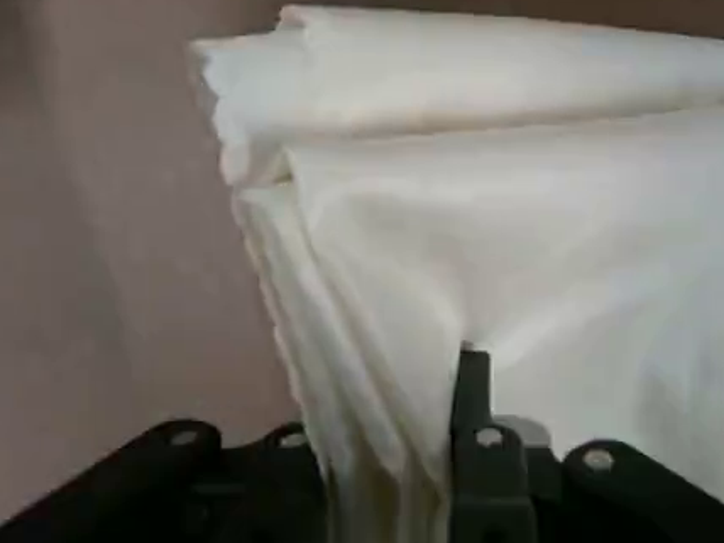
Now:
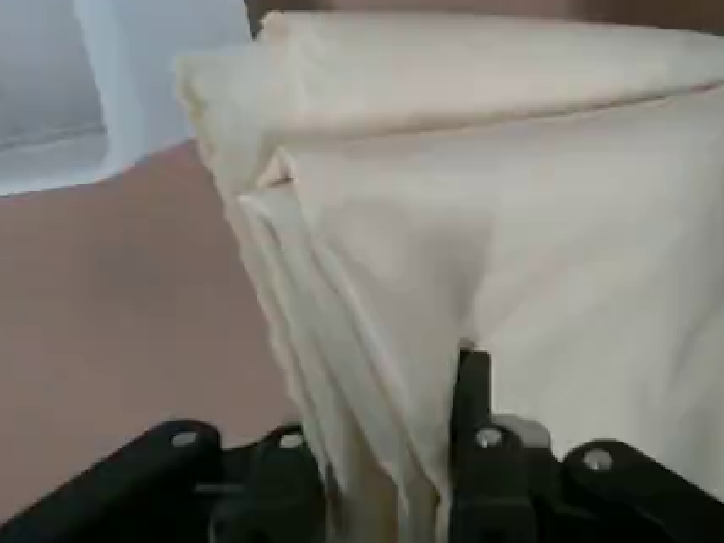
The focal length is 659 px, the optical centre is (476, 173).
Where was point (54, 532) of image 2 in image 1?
on the gripper
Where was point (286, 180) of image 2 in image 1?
moved
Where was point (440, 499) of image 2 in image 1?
moved
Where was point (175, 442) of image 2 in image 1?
on the gripper
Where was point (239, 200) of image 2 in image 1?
moved
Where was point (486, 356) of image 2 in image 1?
moved
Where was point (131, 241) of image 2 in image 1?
out of view
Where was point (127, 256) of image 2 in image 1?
out of view
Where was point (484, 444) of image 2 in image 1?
on the gripper
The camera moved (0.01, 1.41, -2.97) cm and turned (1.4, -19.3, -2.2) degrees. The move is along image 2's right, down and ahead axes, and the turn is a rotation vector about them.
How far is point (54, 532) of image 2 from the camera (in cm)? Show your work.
Match in image 1: it moves with the camera, so can't triangulate
Depth by eye: about 8.4 cm
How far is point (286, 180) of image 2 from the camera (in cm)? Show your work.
Match in image 1: it moved, so can't triangulate
Depth by eye: about 11.8 cm
